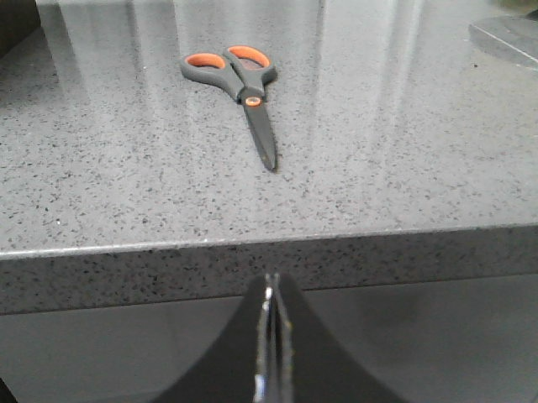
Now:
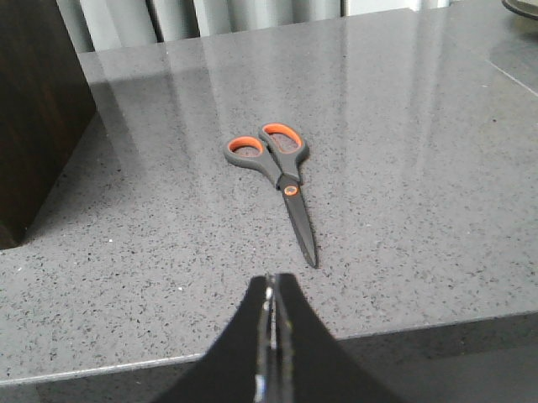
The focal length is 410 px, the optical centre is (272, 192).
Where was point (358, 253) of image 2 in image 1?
[324, 163]
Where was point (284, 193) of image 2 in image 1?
[245, 104]
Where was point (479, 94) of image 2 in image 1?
[460, 45]
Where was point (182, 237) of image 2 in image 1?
[118, 136]
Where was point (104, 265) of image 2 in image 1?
[16, 155]
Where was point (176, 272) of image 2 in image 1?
[105, 166]
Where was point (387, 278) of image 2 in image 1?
[355, 186]
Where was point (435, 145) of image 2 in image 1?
[414, 80]
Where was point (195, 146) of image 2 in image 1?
[148, 62]
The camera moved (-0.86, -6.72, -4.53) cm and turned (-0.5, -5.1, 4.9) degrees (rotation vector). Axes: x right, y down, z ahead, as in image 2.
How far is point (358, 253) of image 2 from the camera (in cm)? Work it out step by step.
Match in image 1: (324, 163)
Lens distortion: small
Corrected for the turn = (324, 163) rotated by (0.5, 5.1, -4.9) degrees = (359, 153)
Disparity in y = 153 - 253 = -100 px
Pixels from centre = 153 - 192 = -39 px
Depth = (focal length * move down - pixels from centre * move ahead) / disparity = (410 * (-6.72) - (-39) * (-4.53)) / (-100) = (-2755.2 - 176.67) / (-100) = -2931.87 / (-100) = 29.3 cm
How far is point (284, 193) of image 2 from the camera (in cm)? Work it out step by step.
Match in image 1: (245, 104)
Lens distortion: small
Corrected for the turn = (245, 104) rotated by (0.5, 5.1, -4.9) degrees = (274, 102)
Disparity in y = 102 - 193 = -91 px
Pixels from centre = 102 - 192 = -90 px
Depth = (focal length * move down - pixels from centre * move ahead) / disparity = (410 * (-6.72) - (-90) * (-4.53)) / (-91) = (-2755.2 - 407.7) / (-91) = -3162.9 / (-91) = 34.8 cm
